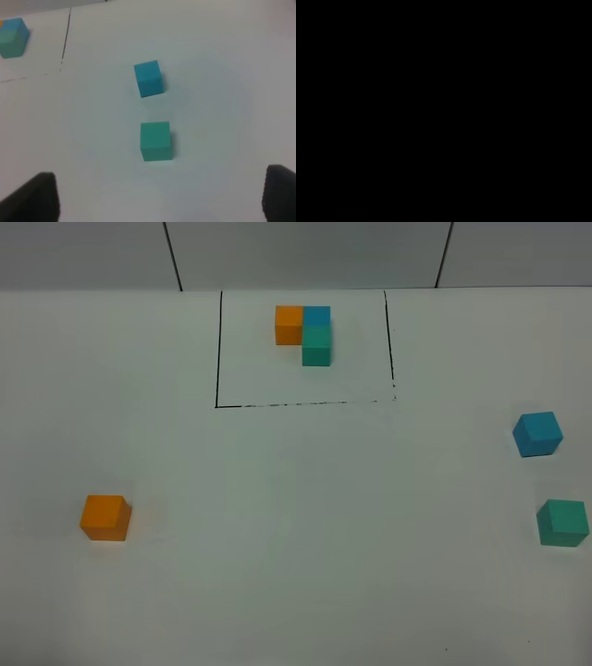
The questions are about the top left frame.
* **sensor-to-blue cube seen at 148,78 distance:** 441mm.
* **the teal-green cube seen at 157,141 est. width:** 41mm.
